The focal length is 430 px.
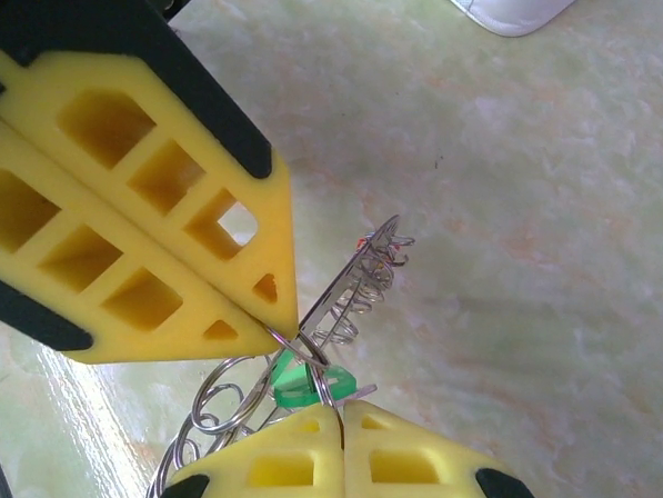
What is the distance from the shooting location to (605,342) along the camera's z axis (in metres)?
0.284

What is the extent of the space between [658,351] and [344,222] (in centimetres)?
22.7

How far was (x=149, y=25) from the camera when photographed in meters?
0.061

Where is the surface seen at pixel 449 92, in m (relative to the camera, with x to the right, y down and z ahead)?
(0.093, -0.123, 0.341)

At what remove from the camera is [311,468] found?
68mm

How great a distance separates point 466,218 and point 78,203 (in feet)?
0.909

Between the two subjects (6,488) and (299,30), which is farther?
(299,30)

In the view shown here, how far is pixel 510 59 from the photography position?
356 mm

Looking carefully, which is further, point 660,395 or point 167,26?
point 660,395

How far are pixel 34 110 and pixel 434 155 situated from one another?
29.2 centimetres

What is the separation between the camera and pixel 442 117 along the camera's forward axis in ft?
1.095

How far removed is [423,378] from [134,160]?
0.793 feet

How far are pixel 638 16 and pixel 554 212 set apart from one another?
0.219 m

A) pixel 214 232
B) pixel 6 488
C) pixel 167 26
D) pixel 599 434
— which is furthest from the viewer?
pixel 599 434

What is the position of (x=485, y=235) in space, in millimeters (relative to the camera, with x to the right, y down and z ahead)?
(109, -10, 304)

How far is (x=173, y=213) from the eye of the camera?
0.071m

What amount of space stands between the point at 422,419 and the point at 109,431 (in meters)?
0.186

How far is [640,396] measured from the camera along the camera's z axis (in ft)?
0.900

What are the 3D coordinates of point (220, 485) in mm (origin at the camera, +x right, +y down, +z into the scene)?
(-16, 34, 61)

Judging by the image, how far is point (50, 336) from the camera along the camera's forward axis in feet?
0.234

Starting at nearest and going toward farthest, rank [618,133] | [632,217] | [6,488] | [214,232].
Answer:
[214,232] → [6,488] → [632,217] → [618,133]

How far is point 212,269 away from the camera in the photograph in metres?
0.076

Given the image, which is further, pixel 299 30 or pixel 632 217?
pixel 299 30
